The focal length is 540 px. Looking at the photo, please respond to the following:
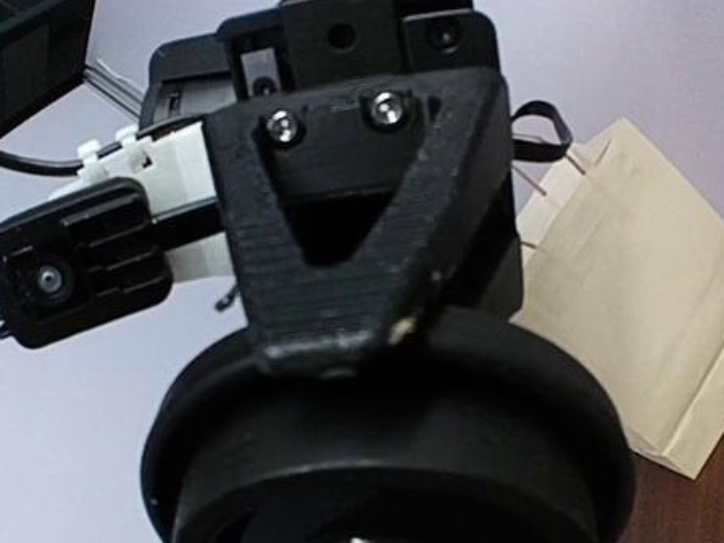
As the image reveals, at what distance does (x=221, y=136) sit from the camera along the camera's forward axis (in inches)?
4.29

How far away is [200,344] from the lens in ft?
2.36

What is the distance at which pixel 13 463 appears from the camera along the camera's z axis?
1.736ft

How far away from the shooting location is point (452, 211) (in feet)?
0.24

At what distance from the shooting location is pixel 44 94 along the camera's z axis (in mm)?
2286

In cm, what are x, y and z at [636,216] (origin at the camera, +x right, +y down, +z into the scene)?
(22.6, -4.8, 41.0)

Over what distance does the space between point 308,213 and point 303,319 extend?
0.198 feet

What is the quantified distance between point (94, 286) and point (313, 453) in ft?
0.33

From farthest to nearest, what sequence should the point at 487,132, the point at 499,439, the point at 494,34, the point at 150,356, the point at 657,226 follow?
the point at 150,356
the point at 657,226
the point at 494,34
the point at 487,132
the point at 499,439

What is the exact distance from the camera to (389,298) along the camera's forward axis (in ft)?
0.20

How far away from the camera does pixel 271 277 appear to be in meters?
0.07

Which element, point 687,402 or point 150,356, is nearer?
point 687,402

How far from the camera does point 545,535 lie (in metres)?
0.06

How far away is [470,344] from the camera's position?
2.60 inches

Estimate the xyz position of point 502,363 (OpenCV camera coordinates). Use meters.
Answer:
(0.018, 0.011, 0.066)

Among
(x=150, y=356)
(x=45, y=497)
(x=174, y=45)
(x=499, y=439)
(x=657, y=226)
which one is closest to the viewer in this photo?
(x=499, y=439)

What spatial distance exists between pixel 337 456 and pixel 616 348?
0.41 m

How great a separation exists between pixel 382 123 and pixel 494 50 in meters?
0.03

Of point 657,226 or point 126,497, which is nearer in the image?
point 657,226

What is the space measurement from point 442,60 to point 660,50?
48.4 cm

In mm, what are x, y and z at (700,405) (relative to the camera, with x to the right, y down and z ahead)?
(310, 119, 420)
